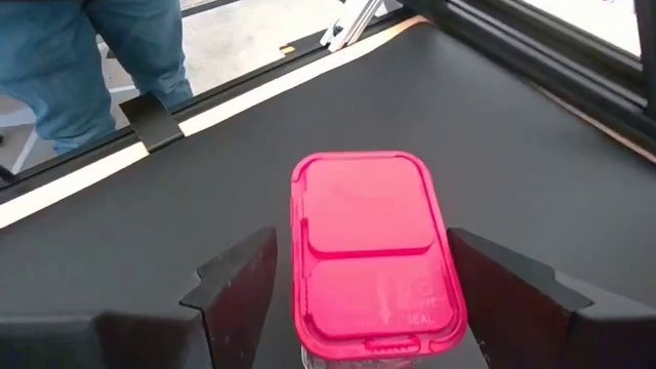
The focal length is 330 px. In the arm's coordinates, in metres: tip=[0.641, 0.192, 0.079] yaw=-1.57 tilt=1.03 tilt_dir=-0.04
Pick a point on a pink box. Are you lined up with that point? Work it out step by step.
Pink box: at (374, 251)
Going straight down, the gripper lands at: (362, 242)
Error right in the picture ~ 0.002 m
Error up in the picture ~ -0.010 m
Picture right, in the arm's axes = (cos(yaw), sin(yaw)) = (cos(-1.57), sin(-1.57)) = (0.001, -1.000)
Picture up, in the arm's axes = (-sin(yaw), cos(yaw)) = (1.000, 0.001)
Move = error right * picture right + error up * picture up = 0.002 * (0.001, -1.000) + (-0.010) * (1.000, 0.001) = (-0.010, -0.002) m
Target = tip + move = (0.641, 0.192) + (-0.010, -0.002) = (0.631, 0.190) m
Distance to move = sqrt((-0.010)**2 + (-0.002)**2) = 0.010 m
Lined up (within 0.02 m)? 0.010 < 0.02, so yes
